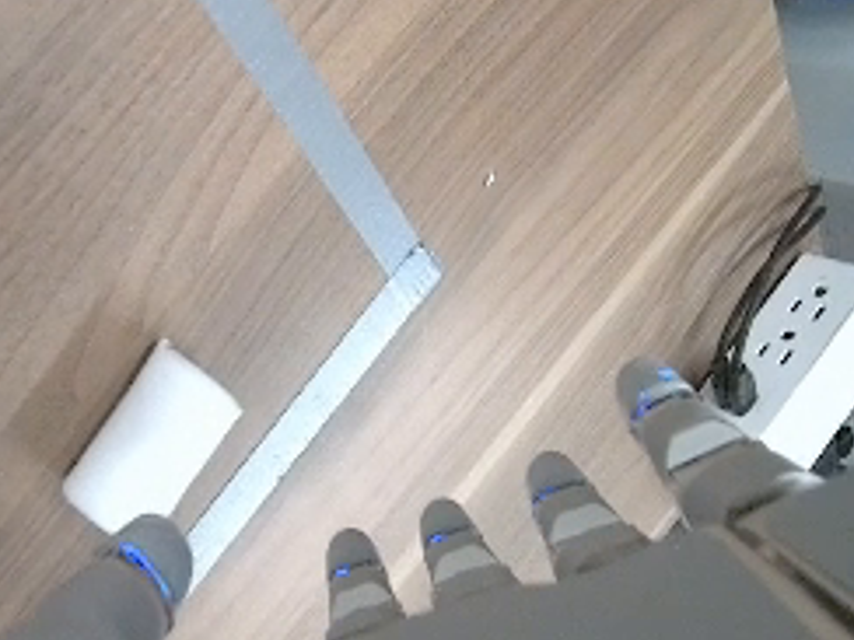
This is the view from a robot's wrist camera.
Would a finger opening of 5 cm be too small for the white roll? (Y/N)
N
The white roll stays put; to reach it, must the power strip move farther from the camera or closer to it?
closer
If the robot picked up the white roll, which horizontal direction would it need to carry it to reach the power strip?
right
